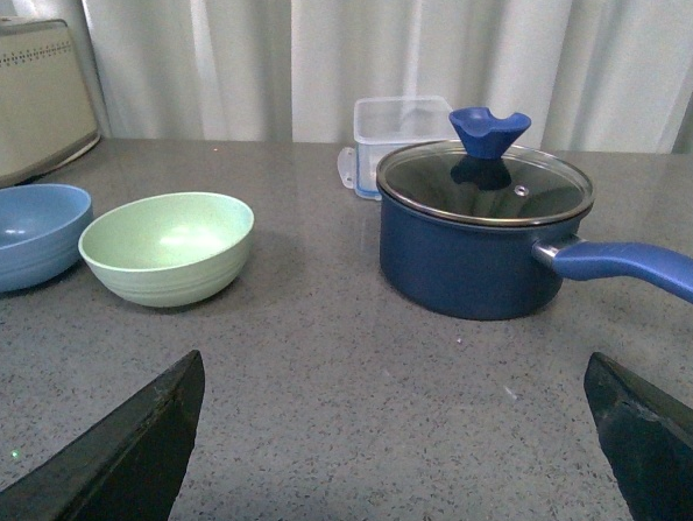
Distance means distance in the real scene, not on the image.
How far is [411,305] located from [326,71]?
1.515 feet

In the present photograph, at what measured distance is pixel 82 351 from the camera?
1.074ft

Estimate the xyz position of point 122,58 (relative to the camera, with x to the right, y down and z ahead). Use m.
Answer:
(-0.338, -0.305, 0.695)

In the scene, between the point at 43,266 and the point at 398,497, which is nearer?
the point at 398,497

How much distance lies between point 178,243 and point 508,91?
530 millimetres

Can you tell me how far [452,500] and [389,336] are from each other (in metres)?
0.129

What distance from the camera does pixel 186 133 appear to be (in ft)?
2.547

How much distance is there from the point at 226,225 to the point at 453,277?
0.682 feet

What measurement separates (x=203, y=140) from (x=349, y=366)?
22.63 inches

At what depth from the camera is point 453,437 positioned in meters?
0.265

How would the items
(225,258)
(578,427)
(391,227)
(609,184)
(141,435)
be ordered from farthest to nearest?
(609,184) > (391,227) > (225,258) > (578,427) > (141,435)

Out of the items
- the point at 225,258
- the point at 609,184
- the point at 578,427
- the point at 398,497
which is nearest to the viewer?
the point at 398,497

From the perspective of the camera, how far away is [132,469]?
0.238ft

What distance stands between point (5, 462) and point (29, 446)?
0.040 ft

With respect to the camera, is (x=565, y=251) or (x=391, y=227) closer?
(x=565, y=251)

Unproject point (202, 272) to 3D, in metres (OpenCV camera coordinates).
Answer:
(-0.103, 0.008, 0.333)

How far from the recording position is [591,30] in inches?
25.67

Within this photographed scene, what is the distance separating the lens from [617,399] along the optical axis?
0.089m

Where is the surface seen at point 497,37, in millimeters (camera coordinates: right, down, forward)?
(219, -322, 665)

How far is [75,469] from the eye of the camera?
65 mm

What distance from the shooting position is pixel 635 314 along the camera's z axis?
0.365 metres

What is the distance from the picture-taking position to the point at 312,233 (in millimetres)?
481

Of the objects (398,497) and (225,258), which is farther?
(225,258)
